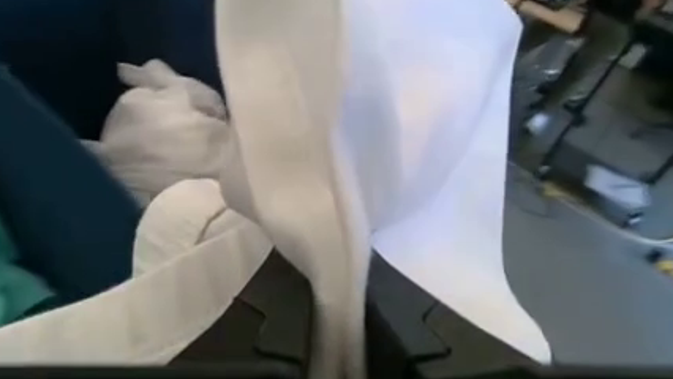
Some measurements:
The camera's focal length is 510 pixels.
**As seen in the photo, which lies farther from the camera: the spot at 188,8 or the spot at 386,267? Format: JSON**
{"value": "spot at 188,8"}

**How far does the spot at 187,48 lie from the point of view of this shot? Use mm. Roughly is fine. Format: JSON**
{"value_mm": 539}

**Tell me the distance from the viewpoint to the spot at 281,376. Use mm. Roughly is fine. Format: JSON**
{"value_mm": 34}

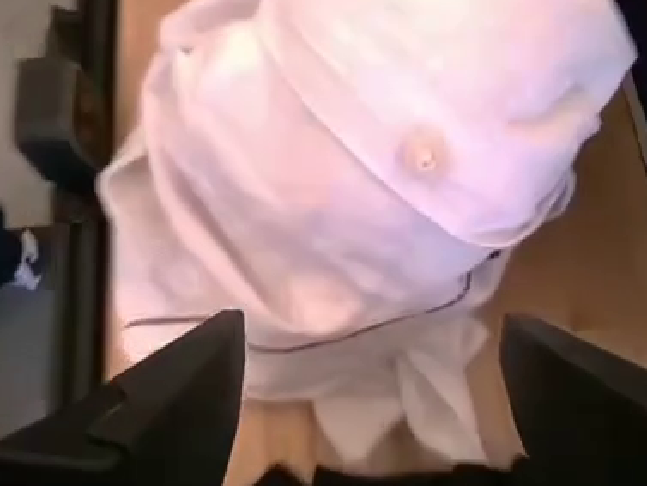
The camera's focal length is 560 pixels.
**As seen in the photo, which lies farther from the camera: the spot at 440,443 or the spot at 302,115? Format: JSON**
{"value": "spot at 440,443"}

**How far does the spot at 532,294 lie from the point of view of this shot? Use mm. Roughly is fine. Format: JSON**
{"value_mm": 299}

**Tell me the distance from the viewpoint to the spot at 35,479. Use mm. Roughly is fine. Format: JSON**
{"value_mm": 39}

